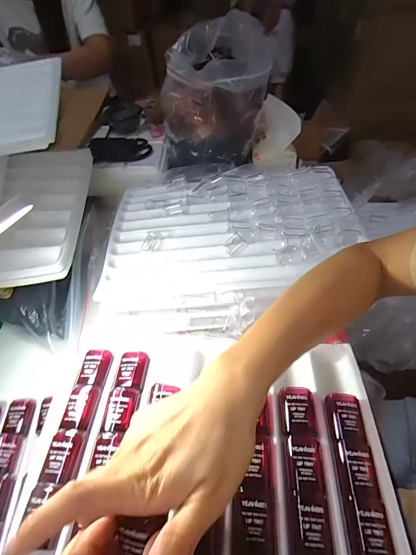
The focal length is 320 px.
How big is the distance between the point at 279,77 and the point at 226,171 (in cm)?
145.7

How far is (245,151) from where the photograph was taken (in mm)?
684

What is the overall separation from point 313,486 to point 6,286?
0.431 metres

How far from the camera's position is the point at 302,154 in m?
1.539

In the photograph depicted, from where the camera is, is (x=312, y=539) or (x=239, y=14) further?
(x=239, y=14)

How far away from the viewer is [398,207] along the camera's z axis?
793 mm

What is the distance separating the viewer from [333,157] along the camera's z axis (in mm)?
1559

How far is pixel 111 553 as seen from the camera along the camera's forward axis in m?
0.201

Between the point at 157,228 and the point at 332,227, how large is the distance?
26.8 centimetres

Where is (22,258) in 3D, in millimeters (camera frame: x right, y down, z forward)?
(-254, -26, 435)

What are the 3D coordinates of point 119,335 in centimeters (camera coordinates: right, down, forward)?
(-12.4, 8.0, 44.5)

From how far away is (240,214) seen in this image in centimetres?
53.0

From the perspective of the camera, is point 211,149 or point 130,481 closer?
point 130,481

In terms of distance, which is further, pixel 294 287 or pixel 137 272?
pixel 137 272

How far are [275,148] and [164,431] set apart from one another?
0.618 m

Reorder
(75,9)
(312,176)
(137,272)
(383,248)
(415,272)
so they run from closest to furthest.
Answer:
1. (415,272)
2. (383,248)
3. (137,272)
4. (312,176)
5. (75,9)

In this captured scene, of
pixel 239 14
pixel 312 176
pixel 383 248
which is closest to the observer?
pixel 383 248

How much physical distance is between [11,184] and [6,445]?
1.302ft

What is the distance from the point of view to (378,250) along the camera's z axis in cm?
30.5

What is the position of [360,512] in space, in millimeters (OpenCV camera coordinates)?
(114, 176, 239)

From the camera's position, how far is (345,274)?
0.290 metres

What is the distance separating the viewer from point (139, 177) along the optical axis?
0.644m
